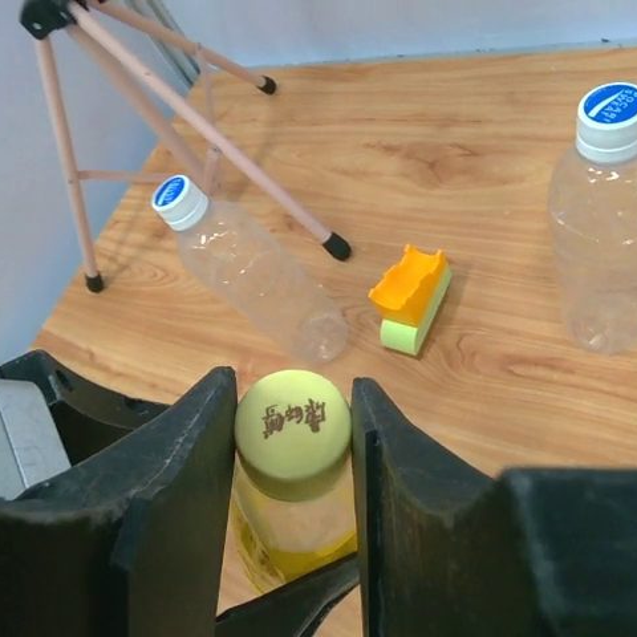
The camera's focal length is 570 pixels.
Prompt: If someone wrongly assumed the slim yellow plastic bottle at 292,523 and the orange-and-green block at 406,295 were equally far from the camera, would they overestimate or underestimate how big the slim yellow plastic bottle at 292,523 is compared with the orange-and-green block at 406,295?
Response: overestimate

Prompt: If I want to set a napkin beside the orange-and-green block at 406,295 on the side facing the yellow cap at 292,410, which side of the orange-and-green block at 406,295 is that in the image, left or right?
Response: left

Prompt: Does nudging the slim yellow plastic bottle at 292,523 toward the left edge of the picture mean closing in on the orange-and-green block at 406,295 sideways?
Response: no

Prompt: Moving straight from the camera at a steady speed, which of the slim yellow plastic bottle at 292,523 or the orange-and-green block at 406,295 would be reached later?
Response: the orange-and-green block

